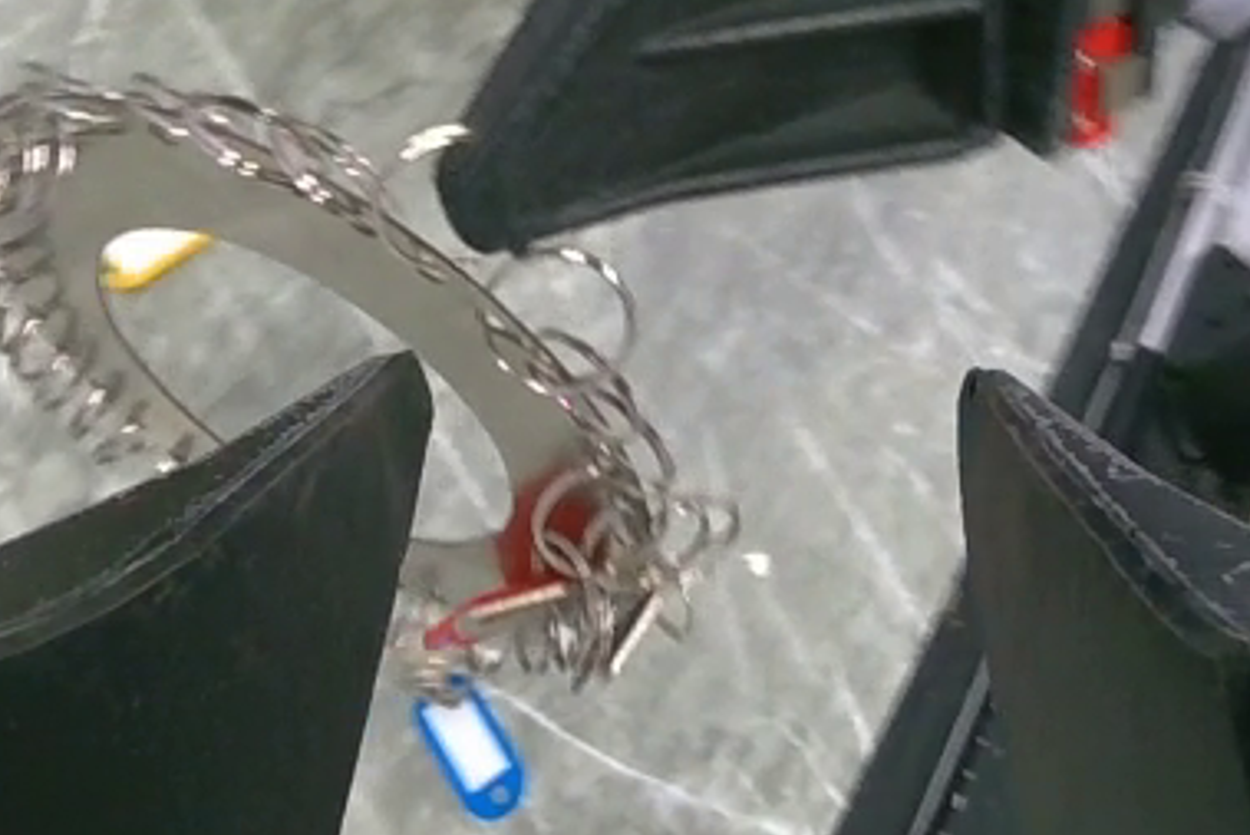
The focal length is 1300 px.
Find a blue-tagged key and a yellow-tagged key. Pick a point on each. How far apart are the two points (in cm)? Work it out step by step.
Blue-tagged key: at (473, 754), depth ≈ 41.0 cm
Yellow-tagged key: at (143, 262), depth ≈ 43.1 cm
Offset across the image ≈ 19.4 cm
Depth offset = 43.1 - 41.0 = 2.1 cm
Total distance = √(offset across the image² + depth offset²) = √(19.4² + 2.1²) = 19.5 cm
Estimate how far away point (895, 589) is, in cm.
50.3
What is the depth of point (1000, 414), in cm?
12.8
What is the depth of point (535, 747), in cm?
42.1
